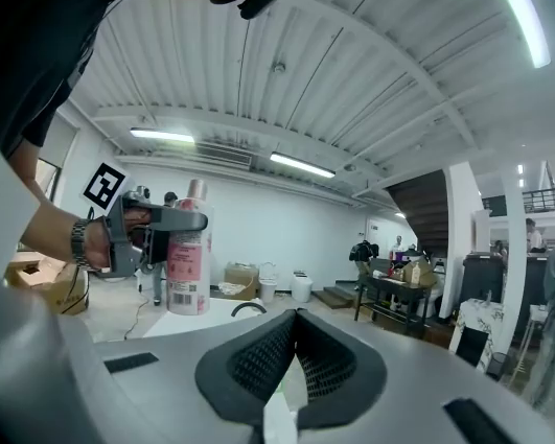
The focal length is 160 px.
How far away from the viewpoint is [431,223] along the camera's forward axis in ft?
9.15

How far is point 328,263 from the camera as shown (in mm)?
4179

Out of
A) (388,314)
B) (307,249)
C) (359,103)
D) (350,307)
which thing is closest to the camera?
(359,103)

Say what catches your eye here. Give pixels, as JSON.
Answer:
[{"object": "bottle", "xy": [186, 256]}]

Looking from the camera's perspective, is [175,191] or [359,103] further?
[175,191]

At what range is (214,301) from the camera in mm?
1441

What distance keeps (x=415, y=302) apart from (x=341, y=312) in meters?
1.53

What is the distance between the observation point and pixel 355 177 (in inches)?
131.34

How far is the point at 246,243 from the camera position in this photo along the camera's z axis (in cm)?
366.5

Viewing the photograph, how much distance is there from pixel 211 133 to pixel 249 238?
2338 millimetres

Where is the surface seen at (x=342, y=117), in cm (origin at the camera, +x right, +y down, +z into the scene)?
(84.0, -144.1, 180.0)

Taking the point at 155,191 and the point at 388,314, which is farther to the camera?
the point at 155,191

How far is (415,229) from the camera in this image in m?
3.24

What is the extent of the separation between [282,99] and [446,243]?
4.88m

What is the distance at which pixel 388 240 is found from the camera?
15.798 feet

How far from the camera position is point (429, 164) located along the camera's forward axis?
1750 mm

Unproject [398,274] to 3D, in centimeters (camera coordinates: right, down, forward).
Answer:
(196.7, 86.7, 204.4)

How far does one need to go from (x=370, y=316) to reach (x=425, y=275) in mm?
1490
